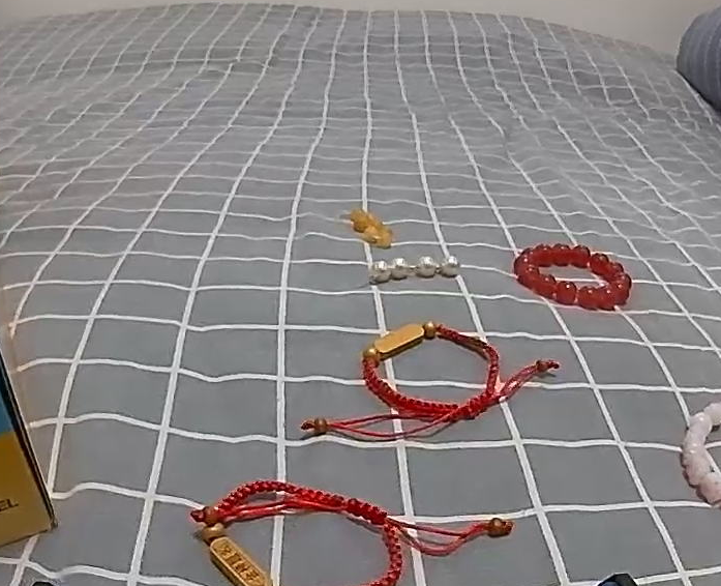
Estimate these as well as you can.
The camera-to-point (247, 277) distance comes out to 356 millimetres.
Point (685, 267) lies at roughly 430 millimetres from the camera.
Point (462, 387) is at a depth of 285 millimetres.
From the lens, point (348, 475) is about 238 millimetres away.
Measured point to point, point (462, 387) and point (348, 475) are 75 millimetres apart.
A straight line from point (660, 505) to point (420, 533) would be 103 millimetres long.
